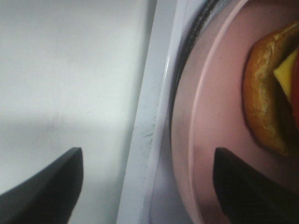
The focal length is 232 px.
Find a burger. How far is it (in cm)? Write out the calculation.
Location: (270, 95)
Edges: (270, 33), (270, 148)
Size in pixels = 148 − 33 = 115 px
Physical size ≈ 9.0 cm
Depth = focal length × physical size ÷ size in pixels = 232 × 9.0 ÷ 115 = 18.2 cm
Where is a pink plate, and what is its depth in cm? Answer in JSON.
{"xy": [212, 121], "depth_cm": 17.3}
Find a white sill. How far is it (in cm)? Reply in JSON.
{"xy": [149, 117], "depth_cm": 16.2}
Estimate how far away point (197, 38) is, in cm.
15.4
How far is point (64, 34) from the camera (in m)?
0.164
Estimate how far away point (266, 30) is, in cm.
18.5
